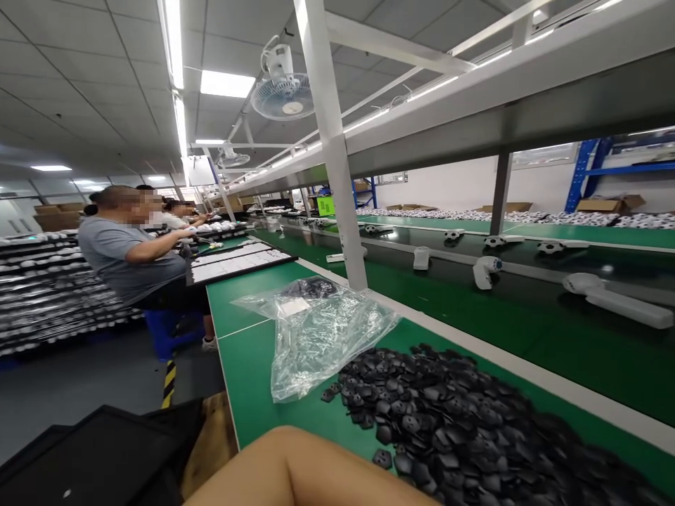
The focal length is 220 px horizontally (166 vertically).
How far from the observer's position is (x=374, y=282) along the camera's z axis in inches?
25.76

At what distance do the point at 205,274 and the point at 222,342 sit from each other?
1.791 ft

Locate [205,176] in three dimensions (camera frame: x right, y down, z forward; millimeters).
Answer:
(-1119, -857, 1830)

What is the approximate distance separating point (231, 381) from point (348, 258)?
1.288 ft

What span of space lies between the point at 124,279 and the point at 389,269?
52.91 inches

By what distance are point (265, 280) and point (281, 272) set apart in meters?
0.087

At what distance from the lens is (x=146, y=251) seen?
0.992m

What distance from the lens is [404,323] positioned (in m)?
0.437

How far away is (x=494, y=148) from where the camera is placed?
855 mm

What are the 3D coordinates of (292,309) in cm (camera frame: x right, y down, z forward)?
(-10.8, 17.9, 52.5)

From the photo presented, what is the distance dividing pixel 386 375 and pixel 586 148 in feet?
9.785

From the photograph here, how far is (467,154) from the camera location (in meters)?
0.902

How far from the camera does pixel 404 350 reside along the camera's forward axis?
0.380m

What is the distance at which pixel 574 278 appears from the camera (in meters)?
0.505

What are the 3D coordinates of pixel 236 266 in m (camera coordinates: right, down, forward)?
(-0.424, 0.073, 0.923)

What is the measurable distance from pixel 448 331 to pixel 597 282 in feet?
1.218

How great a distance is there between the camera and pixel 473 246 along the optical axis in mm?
1022

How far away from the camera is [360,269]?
0.587 metres
